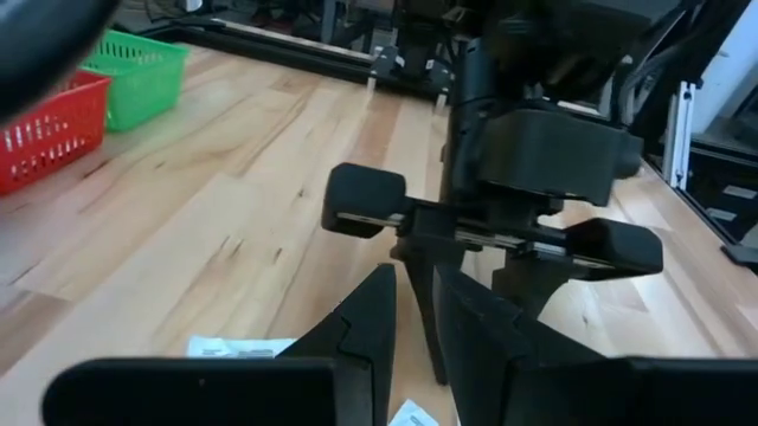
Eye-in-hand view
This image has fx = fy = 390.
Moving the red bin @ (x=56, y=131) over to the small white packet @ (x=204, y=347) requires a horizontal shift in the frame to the right.
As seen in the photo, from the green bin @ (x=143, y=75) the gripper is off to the right.
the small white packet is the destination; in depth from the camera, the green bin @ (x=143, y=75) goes closer
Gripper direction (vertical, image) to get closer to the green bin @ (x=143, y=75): up.
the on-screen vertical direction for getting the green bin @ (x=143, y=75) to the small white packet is down
